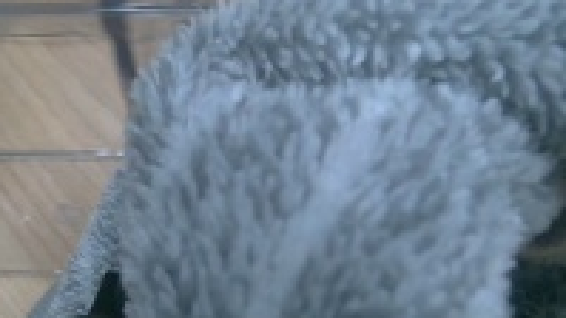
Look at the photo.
The range from the camera to the spot at pixel <280, 114> is 7cm.
The spot at pixel <35, 248> lies at a distance from the spot at pixel <311, 4> of about 16cm.
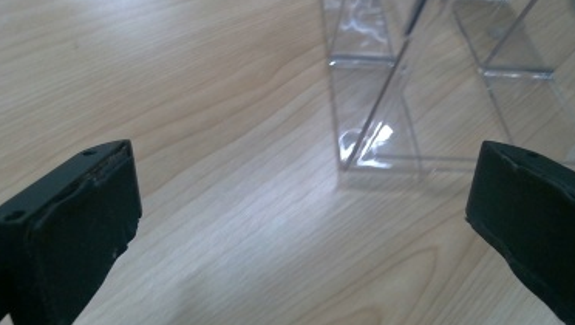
The range from the camera to the spot at pixel <190, 161> is 16cm.
The spot at pixel <260, 64> lies at a distance from the spot at pixel <507, 161> of about 15cm.
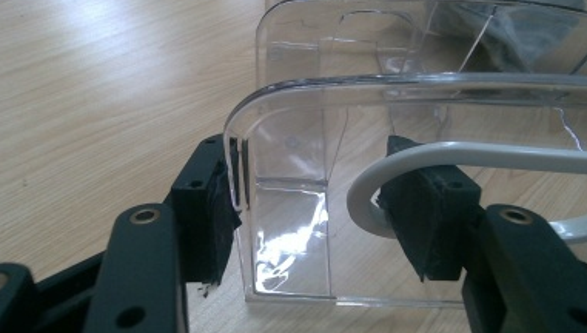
The range from the camera to the spot at pixel <238, 100> is 27cm.
The spot at pixel <99, 91> lies at a distance from the spot at pixel <238, 100> of about 11cm.
